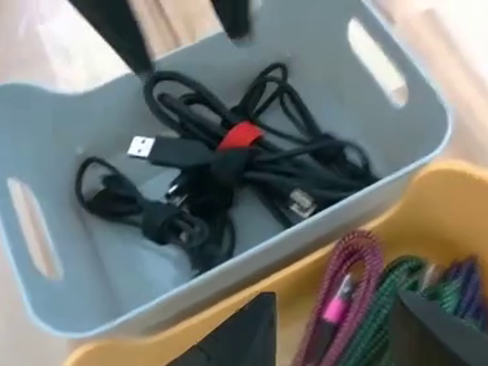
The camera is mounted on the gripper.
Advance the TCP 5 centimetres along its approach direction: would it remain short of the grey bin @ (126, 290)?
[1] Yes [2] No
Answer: 1
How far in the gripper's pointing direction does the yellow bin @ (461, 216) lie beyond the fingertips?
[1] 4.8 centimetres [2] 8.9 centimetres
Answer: 2
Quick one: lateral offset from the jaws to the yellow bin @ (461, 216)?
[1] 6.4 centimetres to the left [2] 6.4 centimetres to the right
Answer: 2
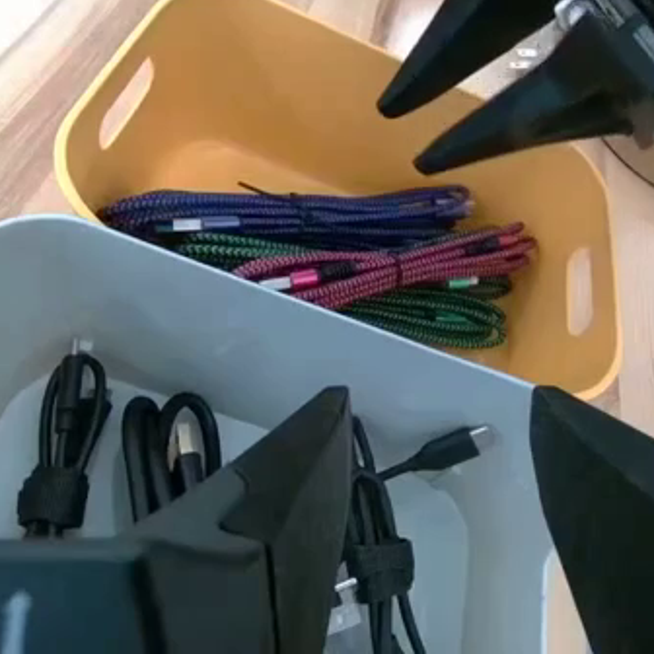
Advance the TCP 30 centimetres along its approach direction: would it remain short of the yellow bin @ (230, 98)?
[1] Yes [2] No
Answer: 2
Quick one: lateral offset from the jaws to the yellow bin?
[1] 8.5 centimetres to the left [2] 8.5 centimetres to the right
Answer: 1
